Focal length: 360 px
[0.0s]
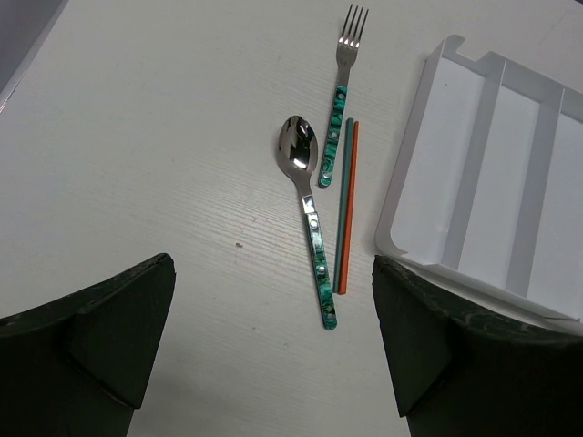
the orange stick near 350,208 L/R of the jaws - Right
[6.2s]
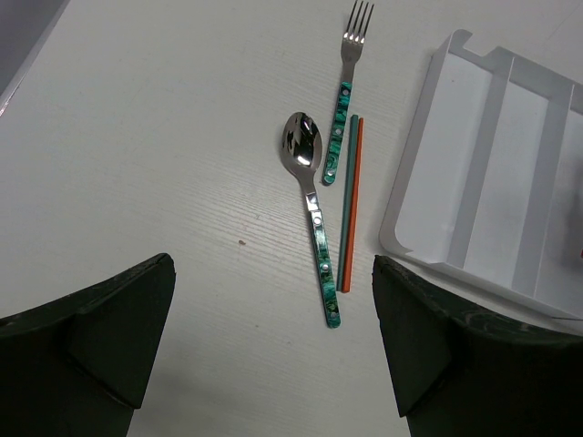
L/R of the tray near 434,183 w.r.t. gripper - Right
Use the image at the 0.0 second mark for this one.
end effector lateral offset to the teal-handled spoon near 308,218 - 2.8 cm to the right
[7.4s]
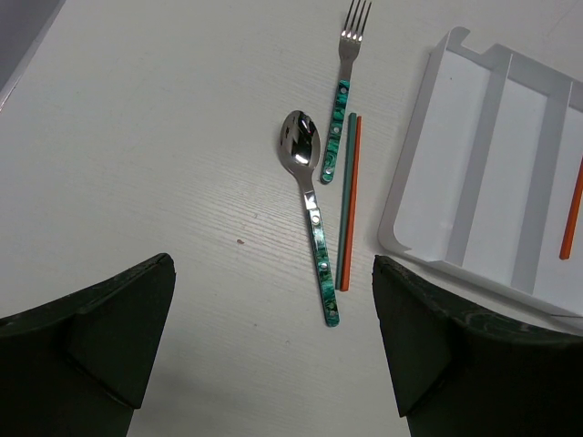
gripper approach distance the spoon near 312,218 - 14.7 cm
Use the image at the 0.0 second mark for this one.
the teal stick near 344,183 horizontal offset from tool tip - 6.8 cm to the right
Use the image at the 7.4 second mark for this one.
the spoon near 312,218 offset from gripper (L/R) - 3.2 cm to the right
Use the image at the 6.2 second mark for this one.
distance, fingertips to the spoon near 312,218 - 21.0 cm
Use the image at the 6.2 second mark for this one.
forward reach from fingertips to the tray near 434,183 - 20.1 cm
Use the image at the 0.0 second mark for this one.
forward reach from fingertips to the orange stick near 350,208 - 16.5 cm
